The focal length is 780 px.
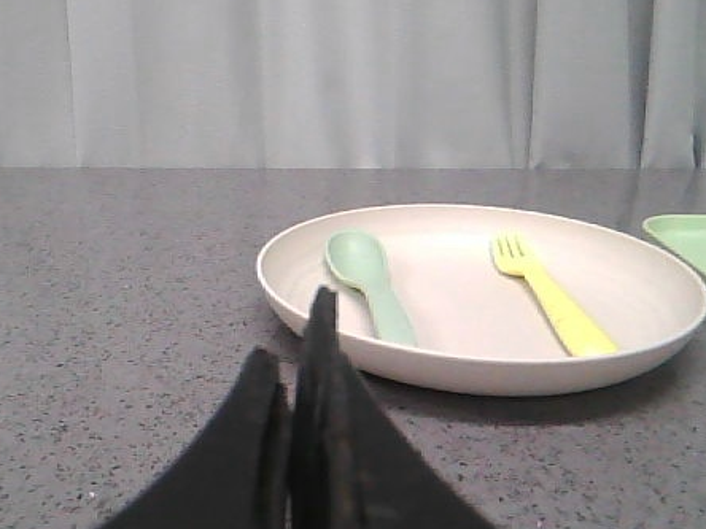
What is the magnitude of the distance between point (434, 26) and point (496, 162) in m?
0.148

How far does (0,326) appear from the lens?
401mm

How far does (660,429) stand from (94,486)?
8.74 inches

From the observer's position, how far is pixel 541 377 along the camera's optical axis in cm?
31.7

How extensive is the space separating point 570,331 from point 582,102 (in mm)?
427

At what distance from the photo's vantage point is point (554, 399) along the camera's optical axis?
1.148 feet

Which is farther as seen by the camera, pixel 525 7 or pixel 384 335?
pixel 525 7

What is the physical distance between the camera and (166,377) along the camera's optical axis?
13.97 inches

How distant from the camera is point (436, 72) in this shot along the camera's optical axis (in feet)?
2.430

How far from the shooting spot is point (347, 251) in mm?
461

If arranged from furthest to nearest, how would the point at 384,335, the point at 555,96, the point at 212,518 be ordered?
1. the point at 555,96
2. the point at 384,335
3. the point at 212,518

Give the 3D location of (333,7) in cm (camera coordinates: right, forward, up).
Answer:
(-1.8, 71.2, 23.8)

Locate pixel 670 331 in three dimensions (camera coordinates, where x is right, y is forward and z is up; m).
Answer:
(0.150, 0.384, -0.031)

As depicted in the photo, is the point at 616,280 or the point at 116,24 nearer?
the point at 616,280

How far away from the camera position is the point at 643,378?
1.218 feet

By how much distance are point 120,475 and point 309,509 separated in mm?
212

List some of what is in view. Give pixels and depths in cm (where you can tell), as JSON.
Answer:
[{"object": "pale green spoon", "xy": [369, 283], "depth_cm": 42.7}, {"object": "small yellow fork", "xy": [552, 294], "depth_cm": 43.1}, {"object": "cream plate", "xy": [465, 358]}]

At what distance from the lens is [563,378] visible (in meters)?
0.320
